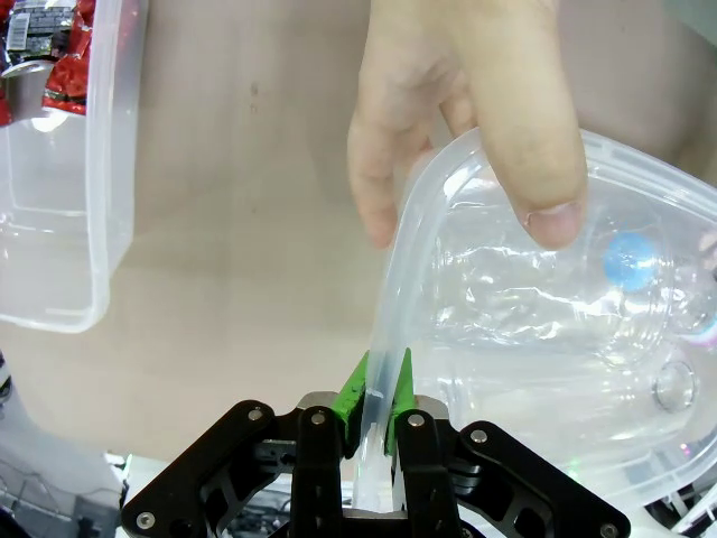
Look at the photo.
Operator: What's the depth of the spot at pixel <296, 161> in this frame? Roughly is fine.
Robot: approx. 29 centimeters
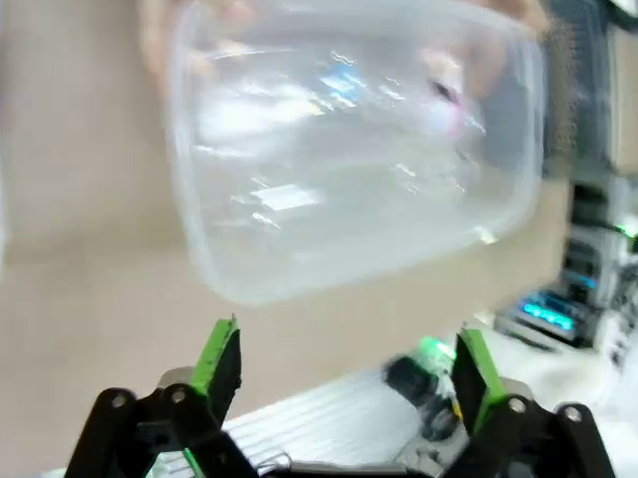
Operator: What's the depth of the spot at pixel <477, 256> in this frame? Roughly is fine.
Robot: approx. 71 centimeters
